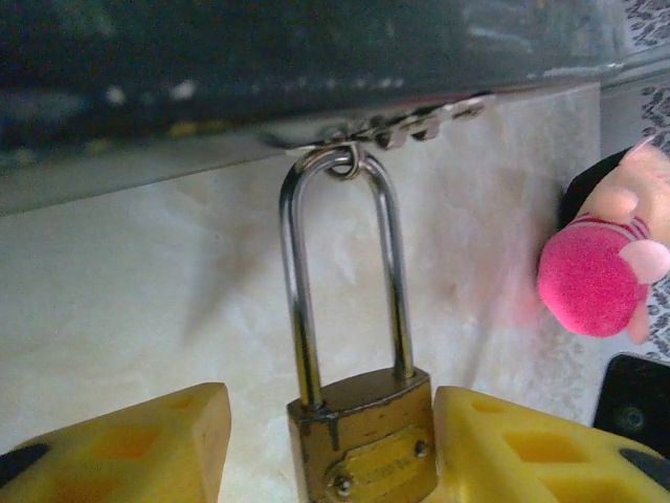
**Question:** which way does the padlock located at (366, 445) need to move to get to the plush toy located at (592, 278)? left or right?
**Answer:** right

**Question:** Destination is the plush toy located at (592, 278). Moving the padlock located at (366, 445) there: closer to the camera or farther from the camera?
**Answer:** farther

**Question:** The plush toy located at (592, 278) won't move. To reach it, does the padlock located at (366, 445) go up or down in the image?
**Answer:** up

